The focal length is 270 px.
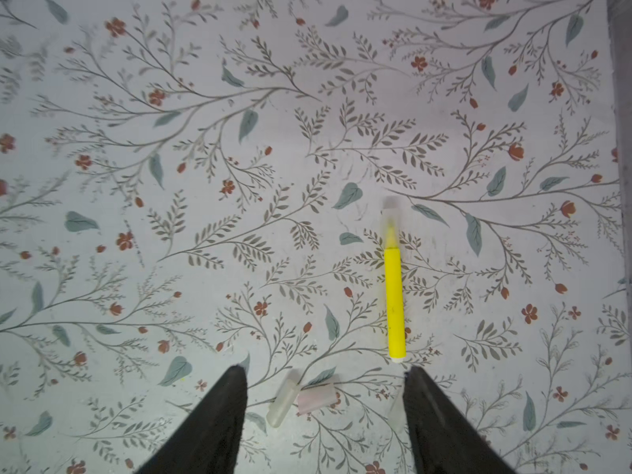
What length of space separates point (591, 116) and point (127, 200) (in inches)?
18.42

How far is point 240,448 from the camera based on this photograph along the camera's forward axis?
258mm

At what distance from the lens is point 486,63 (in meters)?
0.256

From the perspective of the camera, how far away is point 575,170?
0.255 metres

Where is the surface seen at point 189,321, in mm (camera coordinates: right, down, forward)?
(-119, 75, 259)

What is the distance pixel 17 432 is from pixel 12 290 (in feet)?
0.401

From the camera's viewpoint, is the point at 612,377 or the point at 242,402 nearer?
the point at 242,402

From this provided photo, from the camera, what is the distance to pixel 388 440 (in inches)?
10.06

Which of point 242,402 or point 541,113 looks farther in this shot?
point 541,113

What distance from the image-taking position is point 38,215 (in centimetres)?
26.1

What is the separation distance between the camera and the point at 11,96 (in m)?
0.262

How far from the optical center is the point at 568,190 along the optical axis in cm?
25.4

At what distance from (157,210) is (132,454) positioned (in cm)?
21.5

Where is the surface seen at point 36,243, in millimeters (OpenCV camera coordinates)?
(-263, 5, 261)

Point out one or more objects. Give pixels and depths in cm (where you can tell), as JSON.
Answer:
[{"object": "clear cap", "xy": [391, 208]}, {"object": "yellow pen", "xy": [395, 303], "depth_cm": 24.2}]

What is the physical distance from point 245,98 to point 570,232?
0.346 metres

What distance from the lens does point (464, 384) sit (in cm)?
25.5
